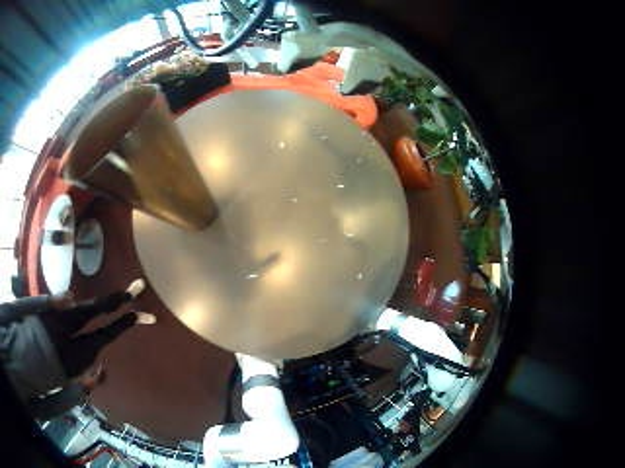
The camera is separated from the point at <252, 363> by 33.5 cm.
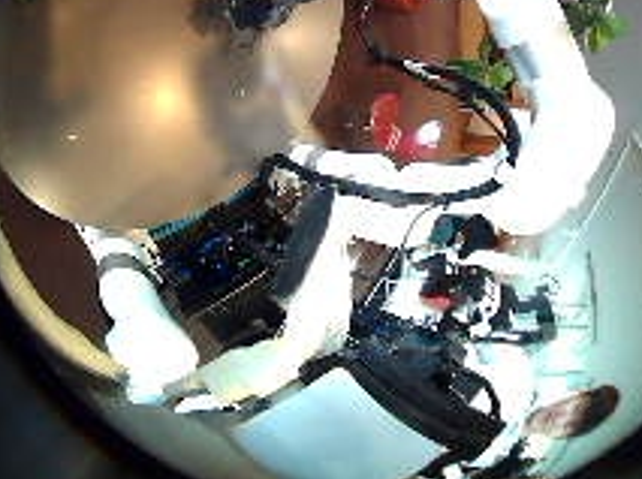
The camera is separated from the point at <254, 158> by 46.0 cm.
